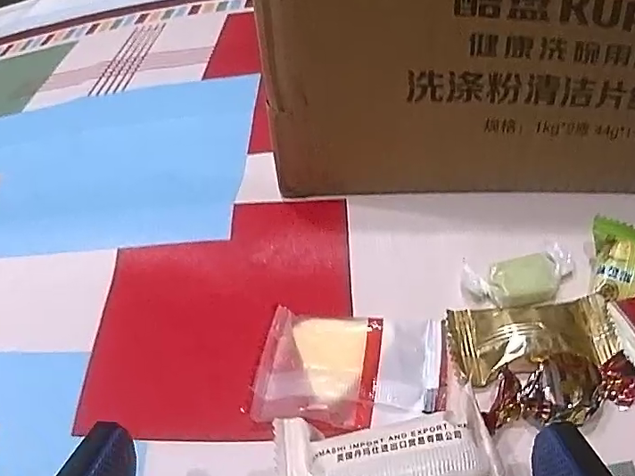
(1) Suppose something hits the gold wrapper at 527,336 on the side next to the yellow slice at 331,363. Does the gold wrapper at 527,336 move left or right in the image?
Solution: right
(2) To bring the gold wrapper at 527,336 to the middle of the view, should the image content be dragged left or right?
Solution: left
